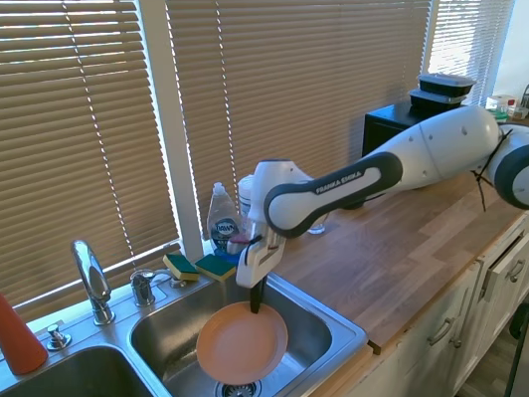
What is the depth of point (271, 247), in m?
0.867
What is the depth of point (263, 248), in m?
0.835
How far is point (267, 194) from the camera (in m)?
0.818
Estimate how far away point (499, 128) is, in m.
0.716
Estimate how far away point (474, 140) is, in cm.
65.7
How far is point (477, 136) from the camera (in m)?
0.655
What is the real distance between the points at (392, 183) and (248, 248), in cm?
30.5
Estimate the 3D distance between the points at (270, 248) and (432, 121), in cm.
40.7
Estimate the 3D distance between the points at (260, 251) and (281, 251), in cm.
16.1
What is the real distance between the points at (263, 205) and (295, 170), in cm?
9.9
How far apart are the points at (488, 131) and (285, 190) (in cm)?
35.3
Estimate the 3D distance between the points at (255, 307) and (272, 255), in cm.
13.0
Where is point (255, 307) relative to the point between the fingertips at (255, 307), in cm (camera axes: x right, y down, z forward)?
0.1, -0.2, -0.9
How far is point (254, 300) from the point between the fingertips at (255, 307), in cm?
2.5
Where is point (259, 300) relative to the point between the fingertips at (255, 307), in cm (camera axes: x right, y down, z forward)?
1.1, -2.0, -2.0
